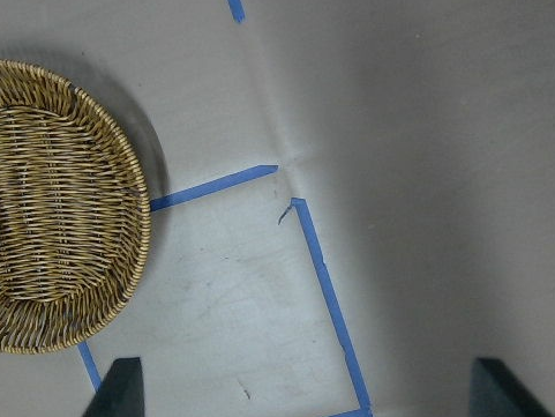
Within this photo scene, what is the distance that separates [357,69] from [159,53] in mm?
162

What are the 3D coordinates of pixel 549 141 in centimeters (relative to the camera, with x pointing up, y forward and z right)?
(5.3, 43.2, 21.5)

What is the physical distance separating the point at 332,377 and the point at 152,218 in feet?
0.706

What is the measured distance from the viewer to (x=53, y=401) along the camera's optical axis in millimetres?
521

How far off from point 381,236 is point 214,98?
0.182m

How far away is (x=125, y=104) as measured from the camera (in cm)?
45.1

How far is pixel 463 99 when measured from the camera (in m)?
0.429

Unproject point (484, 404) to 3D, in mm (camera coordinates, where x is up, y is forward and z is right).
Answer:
(-47, 133, 50)

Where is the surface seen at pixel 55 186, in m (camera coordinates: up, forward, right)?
(0.019, 0.462, -0.193)

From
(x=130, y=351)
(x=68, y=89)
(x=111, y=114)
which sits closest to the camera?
(x=68, y=89)

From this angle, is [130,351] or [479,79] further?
[130,351]

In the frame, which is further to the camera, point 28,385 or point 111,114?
point 28,385

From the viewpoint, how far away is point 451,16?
0.416m

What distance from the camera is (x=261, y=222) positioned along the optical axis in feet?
1.526

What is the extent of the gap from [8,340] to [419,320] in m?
0.363

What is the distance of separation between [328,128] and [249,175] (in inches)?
3.00

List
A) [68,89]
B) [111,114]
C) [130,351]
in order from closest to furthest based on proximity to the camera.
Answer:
[68,89], [111,114], [130,351]

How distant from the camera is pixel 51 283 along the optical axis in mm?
481

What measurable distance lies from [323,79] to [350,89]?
23 millimetres

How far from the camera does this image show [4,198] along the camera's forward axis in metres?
0.469

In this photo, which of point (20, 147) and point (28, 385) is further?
point (28, 385)

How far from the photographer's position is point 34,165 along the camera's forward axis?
0.460 m

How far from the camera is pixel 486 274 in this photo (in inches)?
18.13
